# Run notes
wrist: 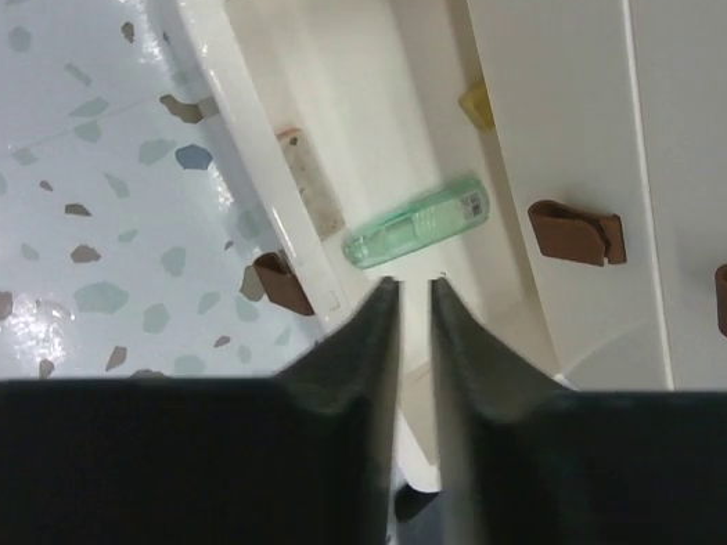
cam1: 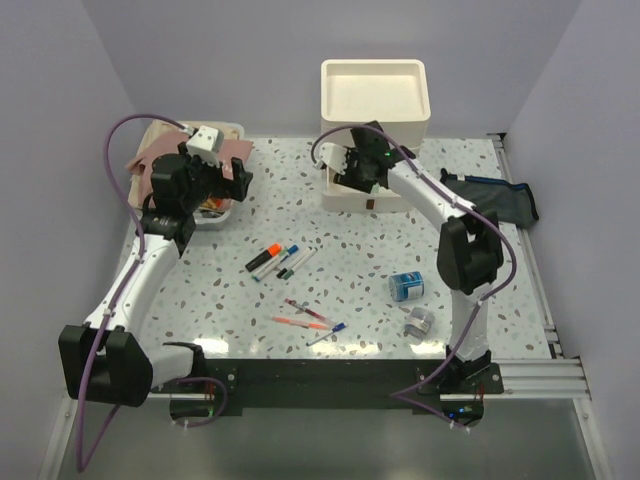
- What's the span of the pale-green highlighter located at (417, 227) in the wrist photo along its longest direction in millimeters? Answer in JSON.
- {"result_mm": 87}
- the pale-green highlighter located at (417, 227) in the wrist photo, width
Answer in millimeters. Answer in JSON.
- {"result_mm": 28}
